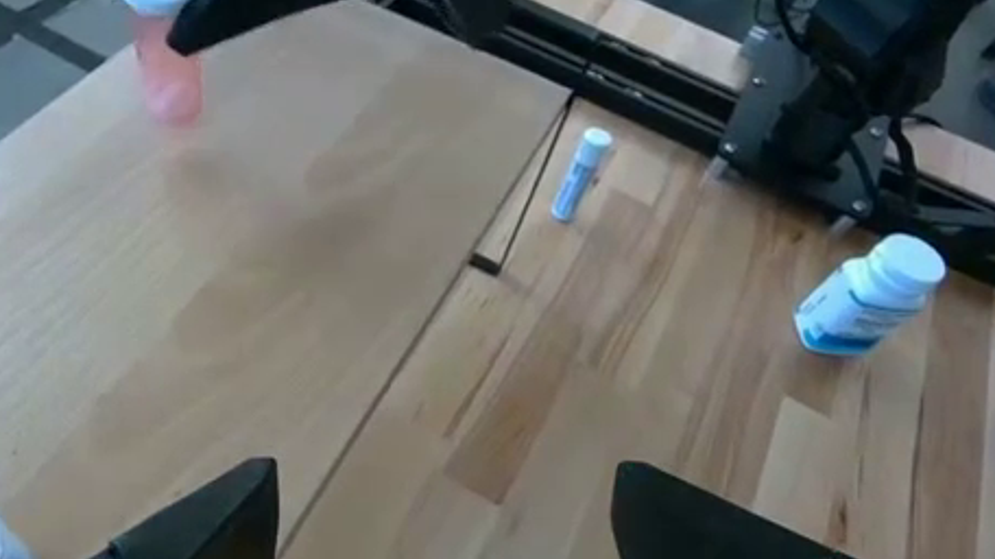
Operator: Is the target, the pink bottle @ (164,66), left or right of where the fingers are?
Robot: left
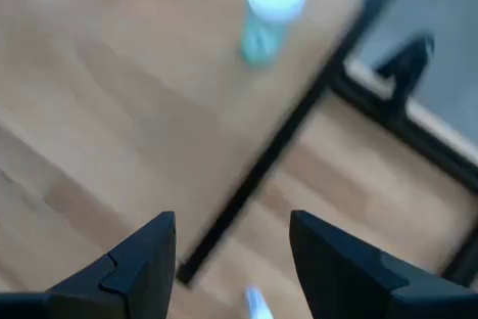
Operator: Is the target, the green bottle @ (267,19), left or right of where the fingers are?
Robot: right
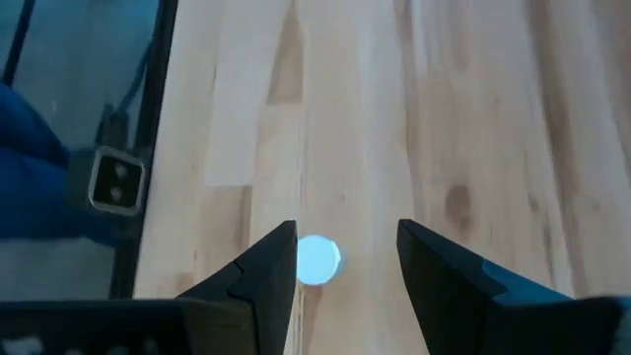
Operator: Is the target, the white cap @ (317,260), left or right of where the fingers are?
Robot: left
